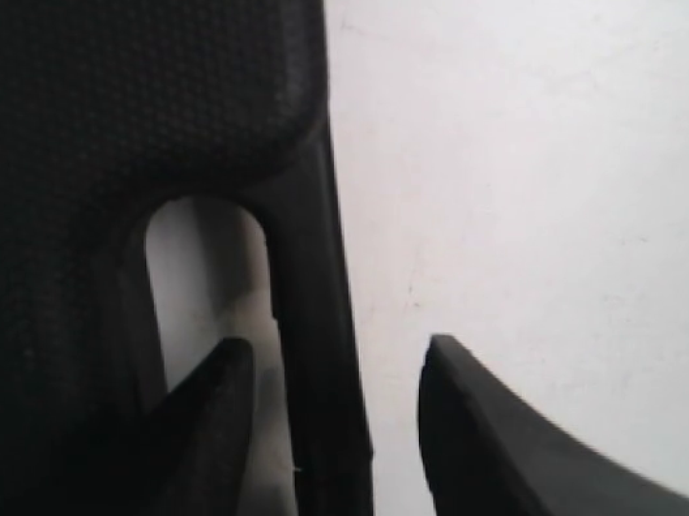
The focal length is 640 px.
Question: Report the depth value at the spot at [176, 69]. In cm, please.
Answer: about 8.5 centimeters

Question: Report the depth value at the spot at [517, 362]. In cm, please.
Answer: about 17.1 centimeters

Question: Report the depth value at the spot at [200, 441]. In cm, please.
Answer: about 8.0 centimeters

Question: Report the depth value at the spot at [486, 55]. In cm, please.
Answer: about 15.5 centimeters

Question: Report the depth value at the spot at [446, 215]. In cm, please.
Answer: about 16.1 centimeters

